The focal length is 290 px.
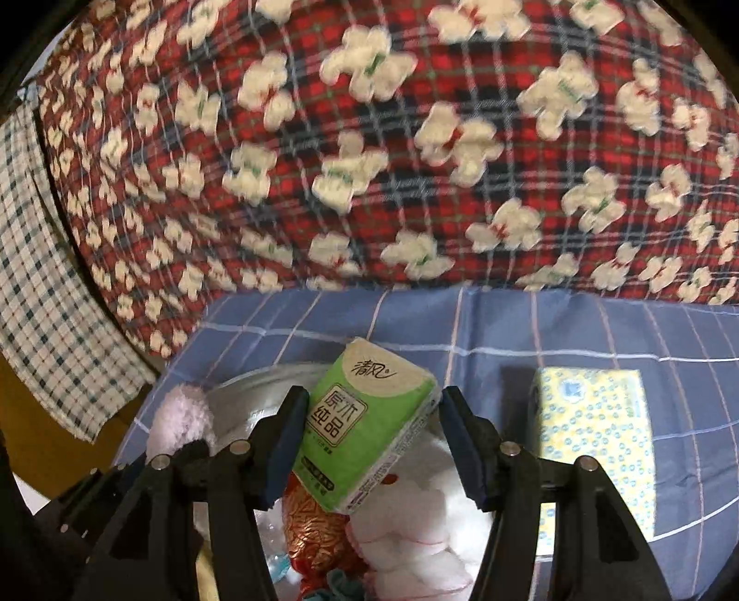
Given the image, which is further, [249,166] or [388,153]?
[249,166]

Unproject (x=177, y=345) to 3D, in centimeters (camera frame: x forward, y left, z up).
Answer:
(60.3, 50.2, -6.9)

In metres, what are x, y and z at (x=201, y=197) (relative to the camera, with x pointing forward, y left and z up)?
(0.283, 0.214, 0.151)

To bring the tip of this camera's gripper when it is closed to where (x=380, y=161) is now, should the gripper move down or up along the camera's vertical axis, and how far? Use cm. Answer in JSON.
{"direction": "up", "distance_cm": 17.5}

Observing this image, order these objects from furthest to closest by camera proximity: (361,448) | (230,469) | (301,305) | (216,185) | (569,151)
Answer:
(301,305), (216,185), (569,151), (361,448), (230,469)

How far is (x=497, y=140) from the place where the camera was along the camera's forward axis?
0.604 feet

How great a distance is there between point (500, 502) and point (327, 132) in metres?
0.272

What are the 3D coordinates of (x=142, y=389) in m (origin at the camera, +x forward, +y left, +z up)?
(0.643, 0.715, -0.218)

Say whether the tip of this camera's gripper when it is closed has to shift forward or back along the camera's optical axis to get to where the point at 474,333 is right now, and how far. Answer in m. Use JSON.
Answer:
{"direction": "forward", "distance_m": 0.147}

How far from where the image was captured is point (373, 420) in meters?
0.103

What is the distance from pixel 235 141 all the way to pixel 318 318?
22.8 centimetres

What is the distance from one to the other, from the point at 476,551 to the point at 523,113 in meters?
0.302

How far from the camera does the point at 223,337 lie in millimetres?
354

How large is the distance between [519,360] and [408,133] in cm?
22.4

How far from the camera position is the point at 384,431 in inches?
3.94

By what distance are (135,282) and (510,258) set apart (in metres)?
0.731

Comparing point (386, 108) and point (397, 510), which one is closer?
point (397, 510)

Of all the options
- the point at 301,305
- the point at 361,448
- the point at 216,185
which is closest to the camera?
the point at 361,448

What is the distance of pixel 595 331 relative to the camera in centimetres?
23.4

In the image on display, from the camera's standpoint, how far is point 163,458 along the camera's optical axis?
62 millimetres

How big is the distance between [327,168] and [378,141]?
56 mm

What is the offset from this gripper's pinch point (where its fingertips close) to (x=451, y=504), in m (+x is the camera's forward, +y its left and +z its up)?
(0.001, -0.043, -0.068)

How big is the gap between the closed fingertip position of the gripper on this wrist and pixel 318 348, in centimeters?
18.2

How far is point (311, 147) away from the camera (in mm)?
223

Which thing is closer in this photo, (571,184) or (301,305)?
(571,184)

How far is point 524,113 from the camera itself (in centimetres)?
15.9

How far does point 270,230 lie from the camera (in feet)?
1.028
